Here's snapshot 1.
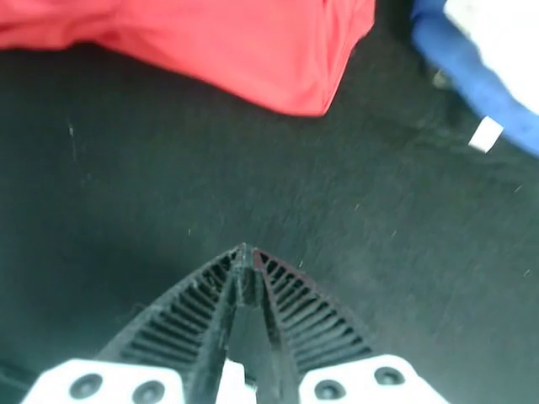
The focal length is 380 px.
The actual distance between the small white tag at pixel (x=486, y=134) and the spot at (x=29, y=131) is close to twelve inches.
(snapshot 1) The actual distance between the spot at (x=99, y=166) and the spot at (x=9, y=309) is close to five inches.
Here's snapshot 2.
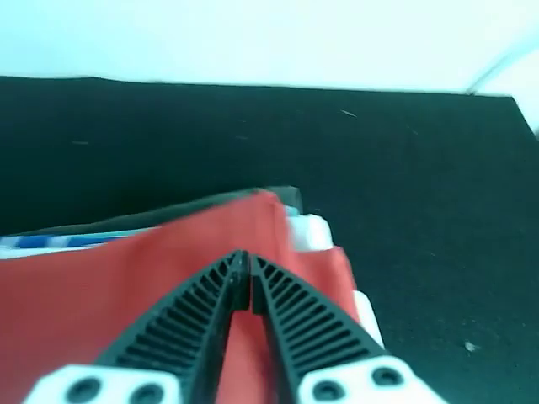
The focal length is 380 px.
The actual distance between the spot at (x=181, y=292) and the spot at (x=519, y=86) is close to sixteen inches.
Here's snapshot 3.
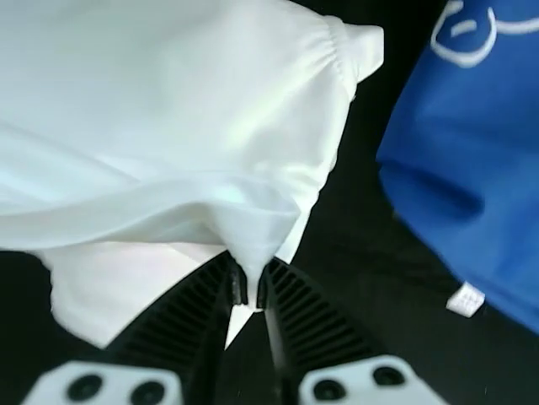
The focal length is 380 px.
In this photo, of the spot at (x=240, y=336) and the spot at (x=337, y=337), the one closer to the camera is the spot at (x=337, y=337).
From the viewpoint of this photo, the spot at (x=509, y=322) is ten inches away.
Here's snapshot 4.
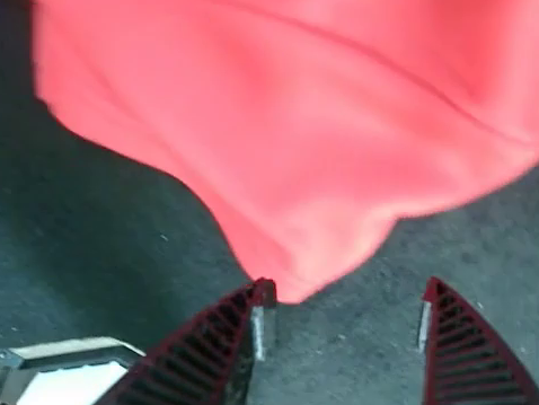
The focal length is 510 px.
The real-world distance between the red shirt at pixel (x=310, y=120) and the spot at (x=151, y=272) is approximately four inches.
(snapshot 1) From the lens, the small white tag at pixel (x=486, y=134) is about eleven inches away.
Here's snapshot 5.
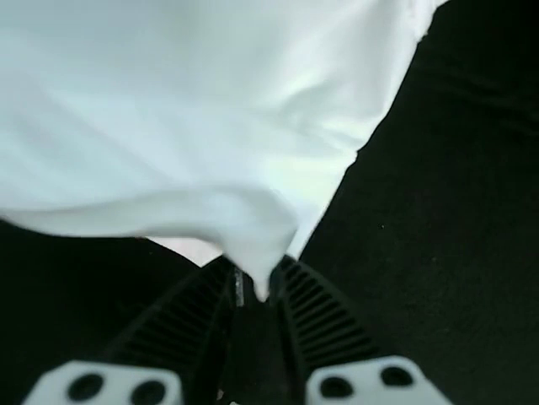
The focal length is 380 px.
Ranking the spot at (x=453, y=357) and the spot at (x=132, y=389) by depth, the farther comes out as the spot at (x=453, y=357).
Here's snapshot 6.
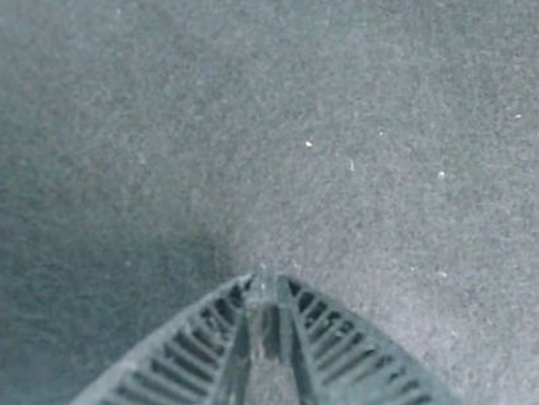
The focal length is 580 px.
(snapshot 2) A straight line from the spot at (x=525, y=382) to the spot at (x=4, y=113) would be fifteen inches long.
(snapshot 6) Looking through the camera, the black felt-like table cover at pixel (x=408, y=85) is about six inches away.
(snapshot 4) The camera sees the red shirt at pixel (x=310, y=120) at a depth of six inches.
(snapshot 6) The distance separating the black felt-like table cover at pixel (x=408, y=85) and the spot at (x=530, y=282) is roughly two inches.
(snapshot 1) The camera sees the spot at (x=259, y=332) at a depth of eleven inches.
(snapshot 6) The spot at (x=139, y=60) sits six inches from the camera.
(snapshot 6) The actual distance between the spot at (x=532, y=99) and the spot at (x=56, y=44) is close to five inches.
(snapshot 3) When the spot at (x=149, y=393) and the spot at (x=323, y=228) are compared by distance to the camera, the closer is the spot at (x=149, y=393).
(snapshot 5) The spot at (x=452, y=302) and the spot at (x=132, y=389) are seven inches apart.
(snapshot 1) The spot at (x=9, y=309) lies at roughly ten inches from the camera.
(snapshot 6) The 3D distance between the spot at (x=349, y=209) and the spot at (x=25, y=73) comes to three inches.
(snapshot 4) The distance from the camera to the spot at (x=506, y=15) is five inches.
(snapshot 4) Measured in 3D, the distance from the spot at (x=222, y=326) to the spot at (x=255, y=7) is three inches.
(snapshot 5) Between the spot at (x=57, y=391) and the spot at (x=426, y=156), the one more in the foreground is the spot at (x=57, y=391).
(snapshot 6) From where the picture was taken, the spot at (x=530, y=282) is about six inches away.
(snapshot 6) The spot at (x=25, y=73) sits six inches from the camera.
